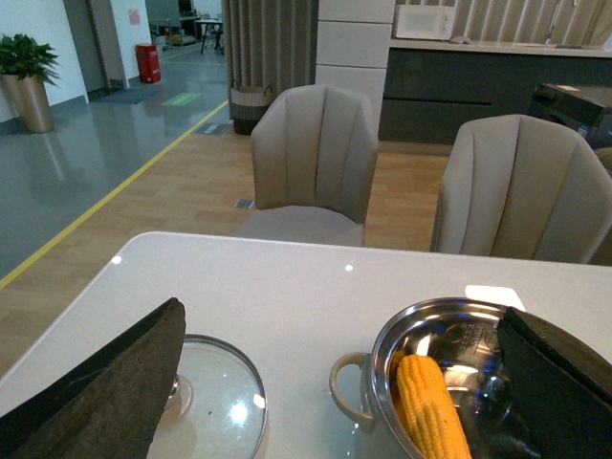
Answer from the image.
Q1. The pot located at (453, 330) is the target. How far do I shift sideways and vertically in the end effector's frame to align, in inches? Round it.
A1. Move 6 inches to the right and 9 inches down.

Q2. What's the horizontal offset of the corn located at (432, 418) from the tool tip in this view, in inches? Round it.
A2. About 4 inches to the right, I think.

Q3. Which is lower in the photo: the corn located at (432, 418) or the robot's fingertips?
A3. The corn located at (432, 418) is lower in the photo.

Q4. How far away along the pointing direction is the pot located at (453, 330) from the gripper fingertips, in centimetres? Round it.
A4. 24 centimetres.

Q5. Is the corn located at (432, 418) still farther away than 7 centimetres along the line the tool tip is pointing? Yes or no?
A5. Yes.

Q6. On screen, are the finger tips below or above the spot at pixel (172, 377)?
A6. In the picture, the finger tips are above the spot at pixel (172, 377).

